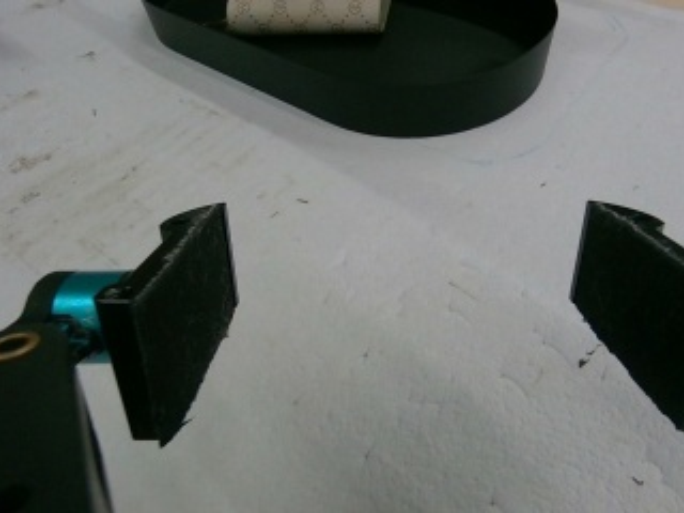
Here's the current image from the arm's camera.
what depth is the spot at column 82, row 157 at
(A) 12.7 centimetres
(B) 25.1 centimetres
B
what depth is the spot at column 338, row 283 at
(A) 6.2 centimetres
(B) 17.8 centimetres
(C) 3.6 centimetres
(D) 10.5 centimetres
B
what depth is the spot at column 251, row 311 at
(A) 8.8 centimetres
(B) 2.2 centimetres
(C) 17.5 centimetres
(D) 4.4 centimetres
C
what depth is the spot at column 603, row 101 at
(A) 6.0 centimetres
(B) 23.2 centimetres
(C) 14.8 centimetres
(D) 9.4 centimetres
B
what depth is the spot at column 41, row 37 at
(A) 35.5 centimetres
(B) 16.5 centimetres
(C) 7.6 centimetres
A
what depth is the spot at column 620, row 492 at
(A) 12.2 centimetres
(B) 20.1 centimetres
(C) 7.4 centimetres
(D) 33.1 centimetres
A
